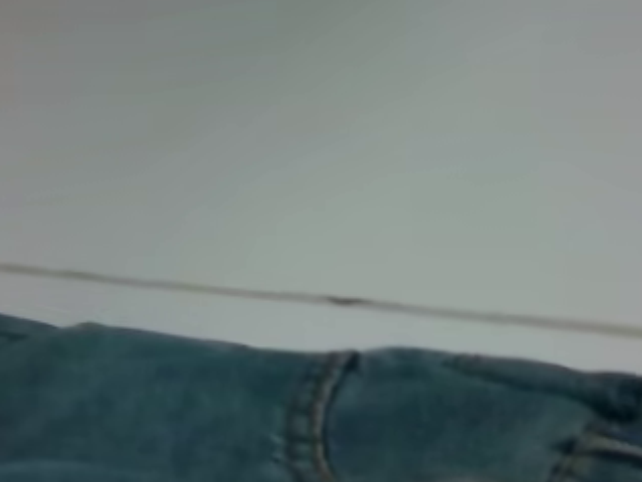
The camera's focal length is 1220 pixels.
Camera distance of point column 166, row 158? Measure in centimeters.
53.4 cm.
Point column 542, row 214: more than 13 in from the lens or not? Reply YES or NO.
YES
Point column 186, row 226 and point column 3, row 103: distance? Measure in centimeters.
Straight line: 19.8 cm.
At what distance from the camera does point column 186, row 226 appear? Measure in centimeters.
Point column 186, row 226 sits about 47.6 cm away.
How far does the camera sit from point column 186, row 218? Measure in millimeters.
The camera is 481 mm from point column 186, row 218.
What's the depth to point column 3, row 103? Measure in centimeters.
Its depth is about 62.7 cm.
